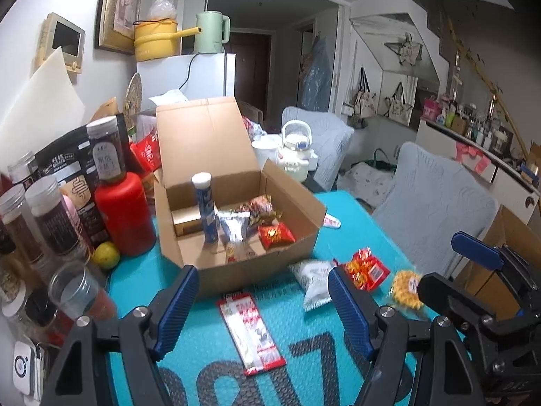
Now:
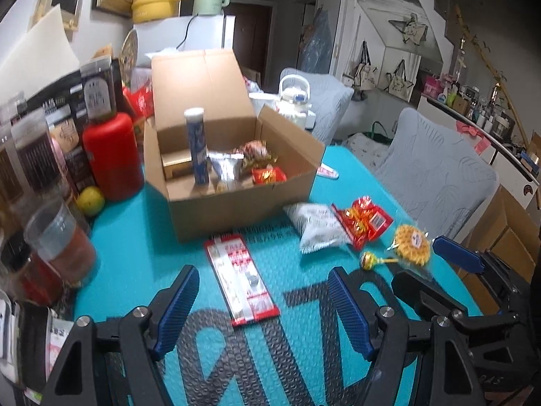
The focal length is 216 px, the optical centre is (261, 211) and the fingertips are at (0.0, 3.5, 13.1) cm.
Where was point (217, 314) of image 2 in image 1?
[231, 364]
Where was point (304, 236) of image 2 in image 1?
[307, 294]
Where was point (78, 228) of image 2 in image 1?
[100, 290]
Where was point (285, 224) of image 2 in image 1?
[290, 280]
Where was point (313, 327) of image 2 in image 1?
[315, 373]
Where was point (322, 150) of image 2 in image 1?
[324, 210]
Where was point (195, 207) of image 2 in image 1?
[208, 273]
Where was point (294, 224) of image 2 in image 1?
[298, 280]
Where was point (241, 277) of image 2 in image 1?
[252, 333]
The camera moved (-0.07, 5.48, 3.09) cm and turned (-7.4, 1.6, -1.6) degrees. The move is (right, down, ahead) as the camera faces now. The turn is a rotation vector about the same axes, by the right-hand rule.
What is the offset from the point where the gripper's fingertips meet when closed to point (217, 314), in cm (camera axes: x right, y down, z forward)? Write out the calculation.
Same point in image 1: (231, 364)
Lens distortion: too large to triangulate
Estimated depth ≈ 23.4 cm
Right of the camera ≈ -5.3 cm
Down from the camera ≈ 12.3 cm
From the fingertips = (right, down, depth) - fingertips = (-5.3, 12.3, 23.4) - (0.0, 3.5, 13.1) = (-5.3, 8.8, 10.3) cm
Between the fingers? no
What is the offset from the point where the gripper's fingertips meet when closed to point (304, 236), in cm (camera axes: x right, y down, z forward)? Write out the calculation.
Same point in image 1: (307, 294)
Lens distortion: too large to triangulate
Estimated depth ≈ 29.3 cm
Right of the camera = (x - centre x) × depth / focal length = (304 - 261) × 29.3 / 216 = 5.8 cm
Down from the camera = (y - centre y) × depth / focal length = (236 - 211) × 29.3 / 216 = 3.4 cm
From the fingertips = (right, down, depth) - fingertips = (5.8, 3.4, 29.3) - (0.0, 3.5, 13.1) = (5.8, -0.1, 16.2) cm
Between the fingers? no
